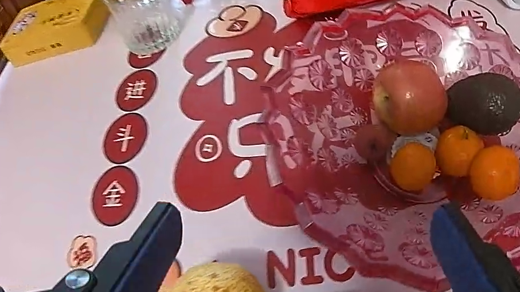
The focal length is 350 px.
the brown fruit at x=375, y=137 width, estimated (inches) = 1.3
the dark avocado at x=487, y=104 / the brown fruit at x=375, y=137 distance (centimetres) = 10.2
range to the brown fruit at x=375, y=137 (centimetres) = 29.6
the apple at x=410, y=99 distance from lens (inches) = 11.4
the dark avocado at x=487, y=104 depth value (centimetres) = 27.3
